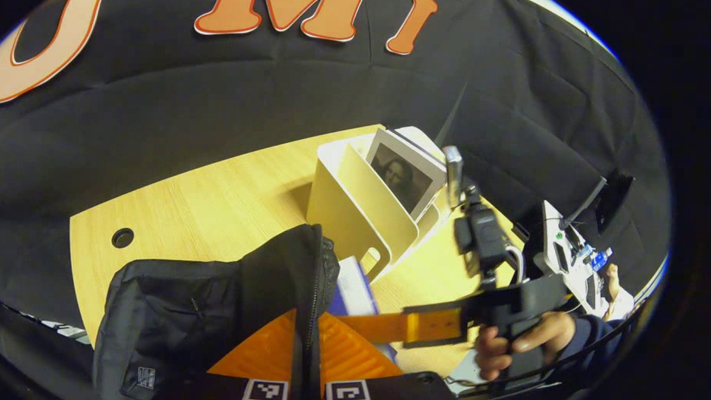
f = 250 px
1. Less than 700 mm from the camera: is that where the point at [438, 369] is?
yes
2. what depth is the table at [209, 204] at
46.3 cm
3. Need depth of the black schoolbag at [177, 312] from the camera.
25.5 cm
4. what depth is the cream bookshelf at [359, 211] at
38.3 cm
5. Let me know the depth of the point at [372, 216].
47.7 cm
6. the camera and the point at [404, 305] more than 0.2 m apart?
yes
